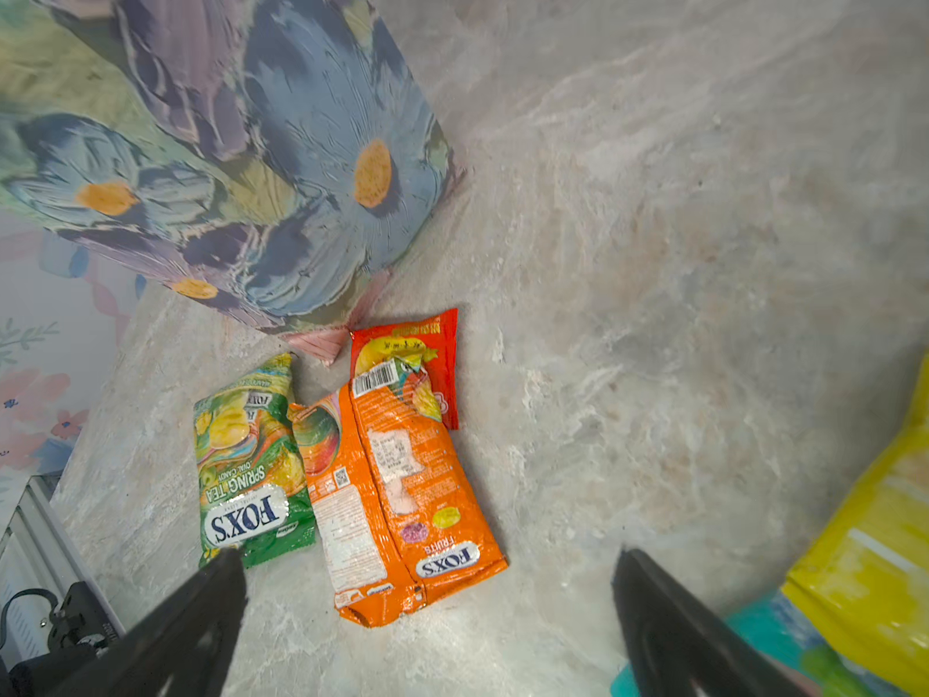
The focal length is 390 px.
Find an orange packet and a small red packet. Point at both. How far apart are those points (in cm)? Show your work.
Orange packet: at (409, 543), depth ≈ 25.5 cm
Small red packet: at (416, 342), depth ≈ 30.0 cm
Gap across the image ≈ 12.3 cm
Depth gap = 30.0 - 25.5 = 4.5 cm
Straight-line distance = sqrt(gap across the image^2 + depth gap^2) = sqrt(12.3^2 + 4.5^2) = 13.1 cm
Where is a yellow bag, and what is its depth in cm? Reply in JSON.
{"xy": [881, 577], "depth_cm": 14.8}
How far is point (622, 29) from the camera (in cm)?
30.5
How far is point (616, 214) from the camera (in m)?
0.274
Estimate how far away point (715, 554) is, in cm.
20.8
